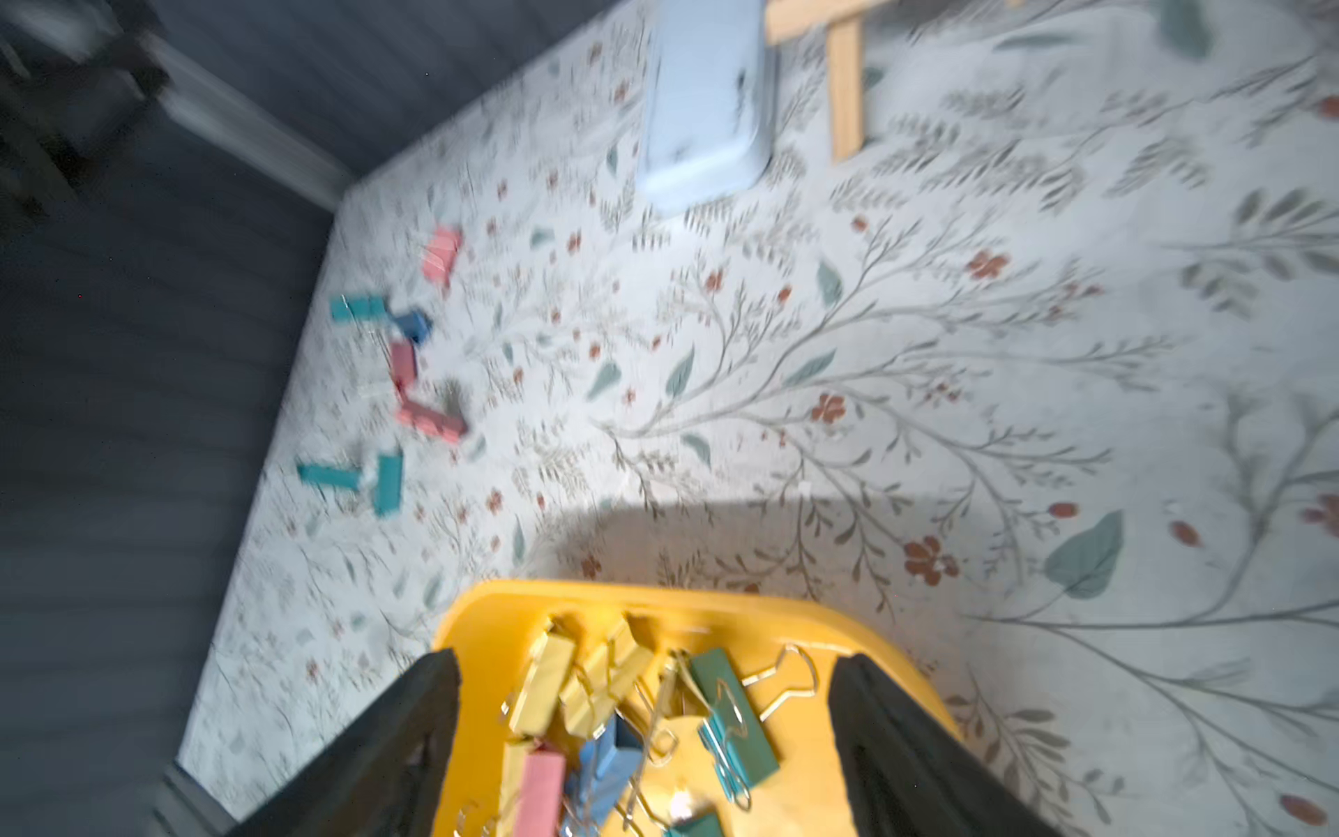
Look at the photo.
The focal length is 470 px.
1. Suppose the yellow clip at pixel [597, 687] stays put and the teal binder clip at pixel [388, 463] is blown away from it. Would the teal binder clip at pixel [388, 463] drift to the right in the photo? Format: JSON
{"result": "no"}
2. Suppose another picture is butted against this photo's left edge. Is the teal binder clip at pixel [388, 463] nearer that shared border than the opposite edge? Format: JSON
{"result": "yes"}
